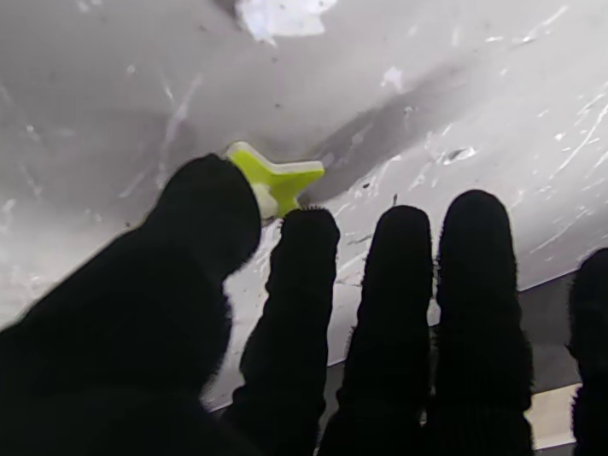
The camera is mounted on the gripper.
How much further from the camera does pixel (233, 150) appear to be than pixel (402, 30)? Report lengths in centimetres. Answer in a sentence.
It's 2.5 cm farther away.
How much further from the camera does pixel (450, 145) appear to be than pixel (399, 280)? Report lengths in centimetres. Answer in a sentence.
It's 2.9 cm farther away.
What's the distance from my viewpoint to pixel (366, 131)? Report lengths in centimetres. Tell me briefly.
Somewhere near 13.1 cm.
